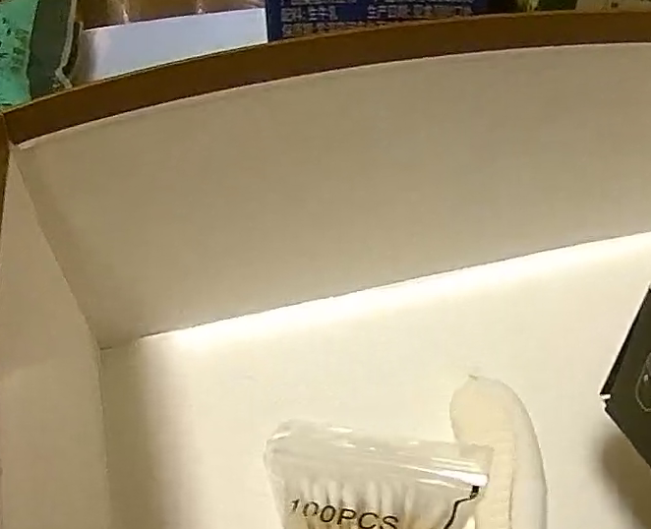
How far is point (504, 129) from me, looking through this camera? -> 23.8 cm
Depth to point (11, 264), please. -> 17.6 cm
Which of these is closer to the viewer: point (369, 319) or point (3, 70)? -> Point (369, 319)
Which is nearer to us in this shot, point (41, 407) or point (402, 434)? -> Point (41, 407)
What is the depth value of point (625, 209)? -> 28.2 cm
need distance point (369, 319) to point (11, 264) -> 13.9 cm
